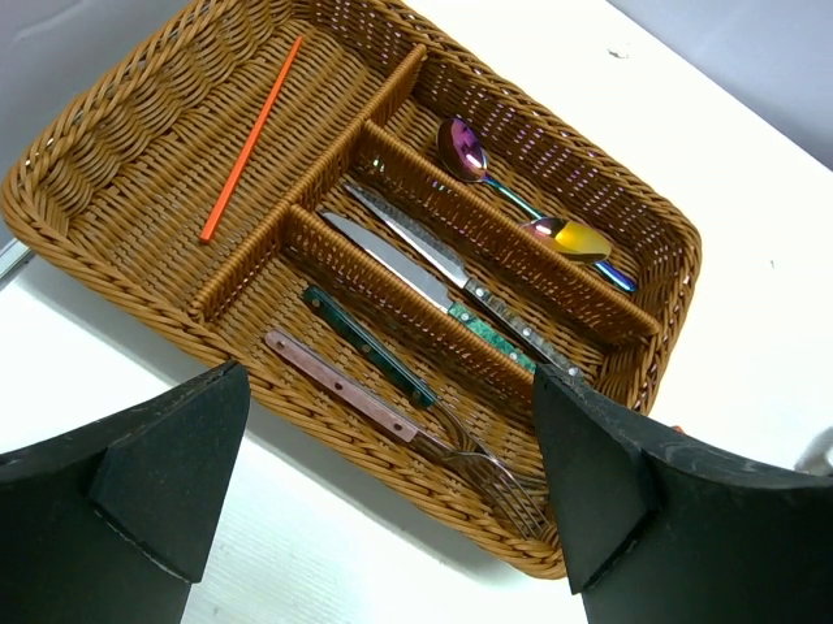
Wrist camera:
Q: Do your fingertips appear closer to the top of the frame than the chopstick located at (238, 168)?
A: No.
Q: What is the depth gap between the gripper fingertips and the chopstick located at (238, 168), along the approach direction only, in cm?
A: 22.6 cm.
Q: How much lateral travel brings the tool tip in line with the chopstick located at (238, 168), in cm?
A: 11.4 cm left.
